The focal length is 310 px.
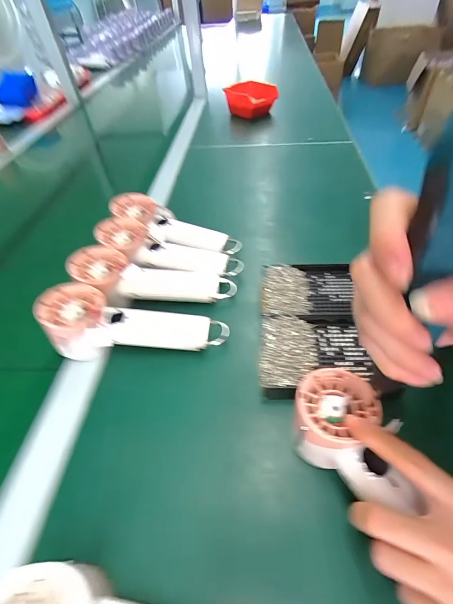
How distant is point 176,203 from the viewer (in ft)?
2.981

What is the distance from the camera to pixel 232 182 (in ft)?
2.812

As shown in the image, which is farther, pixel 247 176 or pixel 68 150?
pixel 68 150

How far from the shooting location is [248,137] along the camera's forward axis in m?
1.086

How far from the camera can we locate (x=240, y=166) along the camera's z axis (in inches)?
31.98

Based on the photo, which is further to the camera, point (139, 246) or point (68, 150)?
point (68, 150)

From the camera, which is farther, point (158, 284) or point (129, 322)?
point (158, 284)

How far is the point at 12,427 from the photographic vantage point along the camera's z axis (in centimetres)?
39.5

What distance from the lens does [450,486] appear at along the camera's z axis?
173 mm

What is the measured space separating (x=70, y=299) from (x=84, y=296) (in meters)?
0.014

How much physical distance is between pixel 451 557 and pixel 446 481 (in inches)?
1.44

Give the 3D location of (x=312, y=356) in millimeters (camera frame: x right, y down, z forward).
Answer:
(91, 56, 318)

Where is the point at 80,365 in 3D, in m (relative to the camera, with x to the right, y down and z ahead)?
(-0.166, 0.072, 0.361)

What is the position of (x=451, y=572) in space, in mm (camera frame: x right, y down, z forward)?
(120, 143, 155)

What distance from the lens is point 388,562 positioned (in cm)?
17.4

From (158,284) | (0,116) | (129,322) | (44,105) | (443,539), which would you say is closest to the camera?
(443,539)

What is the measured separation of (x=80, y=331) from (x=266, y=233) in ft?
1.032

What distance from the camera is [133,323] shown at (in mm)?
345

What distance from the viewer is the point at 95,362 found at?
36.3 cm

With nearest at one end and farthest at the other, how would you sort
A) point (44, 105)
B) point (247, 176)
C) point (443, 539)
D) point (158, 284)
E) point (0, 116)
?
point (443, 539) < point (158, 284) < point (247, 176) < point (0, 116) < point (44, 105)

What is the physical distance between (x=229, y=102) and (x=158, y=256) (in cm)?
69.8

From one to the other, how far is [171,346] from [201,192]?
0.649m

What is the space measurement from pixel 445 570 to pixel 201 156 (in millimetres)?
829
